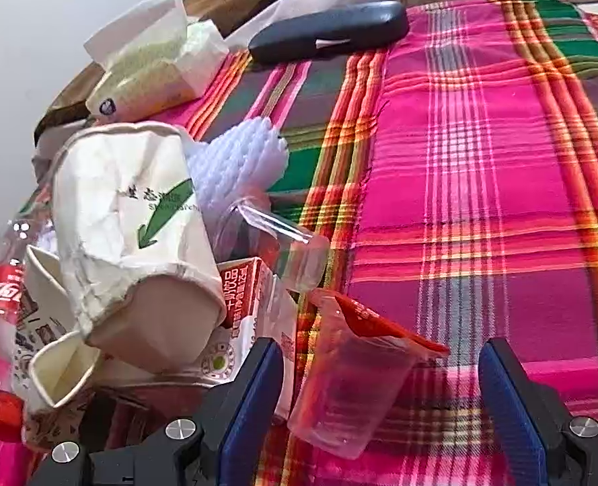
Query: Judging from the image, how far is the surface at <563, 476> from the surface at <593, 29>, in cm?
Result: 32.2 cm.
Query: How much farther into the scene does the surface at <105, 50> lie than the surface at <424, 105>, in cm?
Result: 15.0 cm.
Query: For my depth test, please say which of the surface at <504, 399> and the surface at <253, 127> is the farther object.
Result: The surface at <253, 127>.
